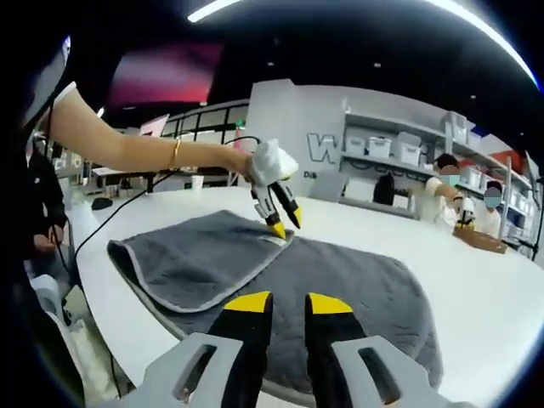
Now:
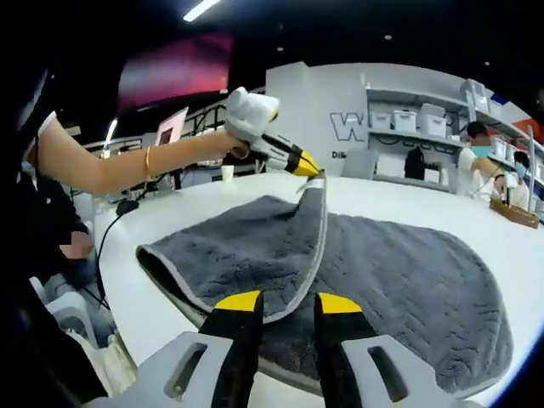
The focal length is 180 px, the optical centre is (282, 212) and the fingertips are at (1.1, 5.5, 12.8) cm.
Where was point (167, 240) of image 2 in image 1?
[136, 240]
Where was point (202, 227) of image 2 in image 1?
[169, 232]
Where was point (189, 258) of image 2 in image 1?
[156, 259]
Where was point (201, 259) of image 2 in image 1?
[167, 261]
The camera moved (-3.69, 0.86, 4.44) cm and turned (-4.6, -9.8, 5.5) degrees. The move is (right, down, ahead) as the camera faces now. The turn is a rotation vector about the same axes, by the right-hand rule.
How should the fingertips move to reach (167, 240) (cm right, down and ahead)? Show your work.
Same point in image 1: (136, 240)
Lens distortion: too large to triangulate
Estimated depth ≈ 22.6 cm
Right of the camera ≈ -17.0 cm
Down from the camera ≈ 4.3 cm
Offset = (right, down, depth) - fingertips = (-17.0, 4.3, 22.6) - (1.1, 5.5, 12.8) = (-18.1, -1.2, 9.8) cm
Between the fingers? no
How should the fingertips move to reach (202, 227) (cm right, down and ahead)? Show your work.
Same point in image 1: (169, 232)
Lens distortion: too large to triangulate
Estimated depth ≈ 29.3 cm
Right of the camera ≈ -14.0 cm
Down from the camera ≈ 2.6 cm
Offset = (right, down, depth) - fingertips = (-14.0, 2.6, 29.3) - (1.1, 5.5, 12.8) = (-15.1, -2.9, 16.5) cm
Between the fingers? no
